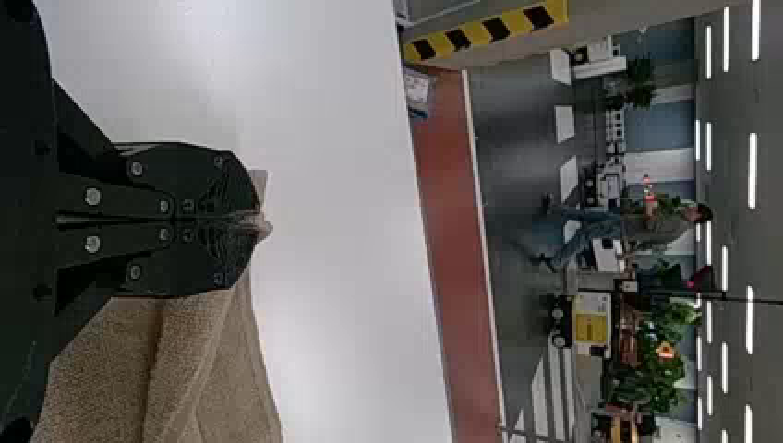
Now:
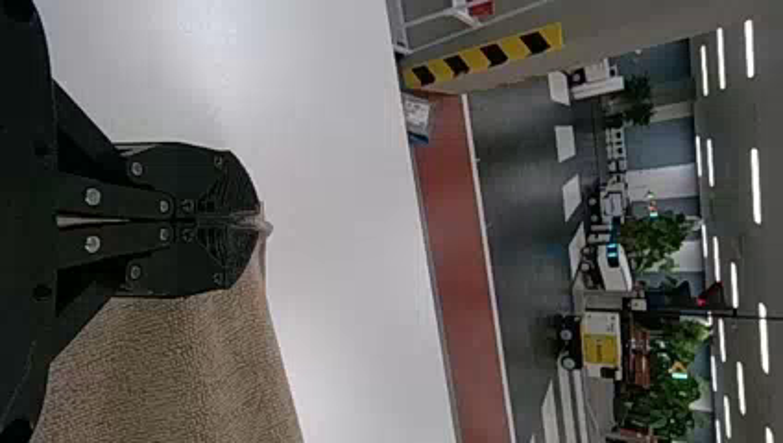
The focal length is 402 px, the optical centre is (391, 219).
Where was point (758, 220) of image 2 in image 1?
[752, 206]
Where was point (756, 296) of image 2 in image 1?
[745, 279]
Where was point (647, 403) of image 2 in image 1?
[633, 381]
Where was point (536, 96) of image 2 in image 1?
[537, 75]
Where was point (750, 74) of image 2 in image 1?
[754, 58]
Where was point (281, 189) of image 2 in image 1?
[278, 152]
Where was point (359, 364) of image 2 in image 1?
[354, 331]
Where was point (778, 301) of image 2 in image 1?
[766, 285]
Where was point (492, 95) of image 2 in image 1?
[492, 72]
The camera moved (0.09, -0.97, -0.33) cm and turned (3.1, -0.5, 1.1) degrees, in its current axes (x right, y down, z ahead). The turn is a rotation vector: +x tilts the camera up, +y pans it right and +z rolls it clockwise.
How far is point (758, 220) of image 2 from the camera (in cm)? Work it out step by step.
Match in image 1: (752, 206)
Lens distortion: small
With the camera's turn undone = (752, 206) rotated by (-3.1, 0.5, -1.1) degrees = (758, 221)
Disparity in y = 221 − 220 = 1 px, too small to triangulate
Estimated depth ≈ 667.5 cm
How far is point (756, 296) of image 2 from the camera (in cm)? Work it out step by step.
Match in image 1: (745, 279)
Lens distortion: small
With the camera's turn undone = (745, 279) rotated by (-3.1, 0.5, -1.1) degrees = (756, 295)
Disparity in y = 295 − 296 = -1 px, too small to triangulate
Estimated depth ≈ 718.0 cm
